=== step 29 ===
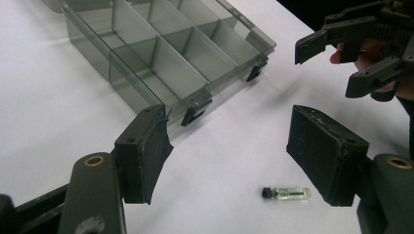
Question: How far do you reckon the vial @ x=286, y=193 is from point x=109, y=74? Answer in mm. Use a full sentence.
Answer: The vector from the vial @ x=286, y=193 to point x=109, y=74 has a length of 187 mm.

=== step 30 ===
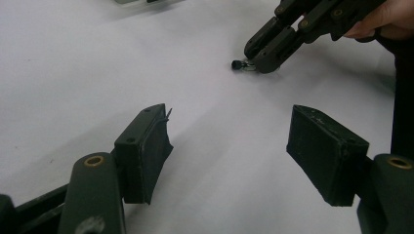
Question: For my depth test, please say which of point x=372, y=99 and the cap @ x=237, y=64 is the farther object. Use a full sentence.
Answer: Of point x=372, y=99 and the cap @ x=237, y=64, the one with the larger depth is point x=372, y=99.

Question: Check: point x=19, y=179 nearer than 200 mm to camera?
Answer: yes

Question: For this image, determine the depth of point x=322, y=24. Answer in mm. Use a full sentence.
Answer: Point x=322, y=24 lies at roughly 164 mm from the camera.

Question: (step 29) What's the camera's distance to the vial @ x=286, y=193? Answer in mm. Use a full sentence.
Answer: The vial @ x=286, y=193 sits 191 mm from the camera.

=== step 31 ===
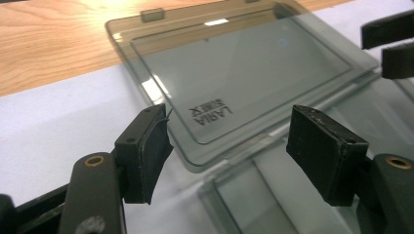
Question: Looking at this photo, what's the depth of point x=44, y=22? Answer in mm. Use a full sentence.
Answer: Point x=44, y=22 is at a depth of 178 mm.

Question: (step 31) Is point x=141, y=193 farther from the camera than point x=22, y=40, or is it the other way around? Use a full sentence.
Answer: Of point x=141, y=193 and point x=22, y=40, the more remote from the camera is point x=22, y=40.

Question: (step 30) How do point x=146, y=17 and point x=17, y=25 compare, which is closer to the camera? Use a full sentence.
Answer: Between point x=146, y=17 and point x=17, y=25, the one more in the foreground is point x=17, y=25.

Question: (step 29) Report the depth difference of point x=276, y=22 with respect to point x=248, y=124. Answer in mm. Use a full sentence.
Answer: Relative to point x=248, y=124, point x=276, y=22 is further back by 185 mm.

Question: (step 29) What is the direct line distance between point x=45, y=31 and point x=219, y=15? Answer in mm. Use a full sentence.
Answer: Measured point to point, point x=45, y=31 and point x=219, y=15 are 205 mm apart.

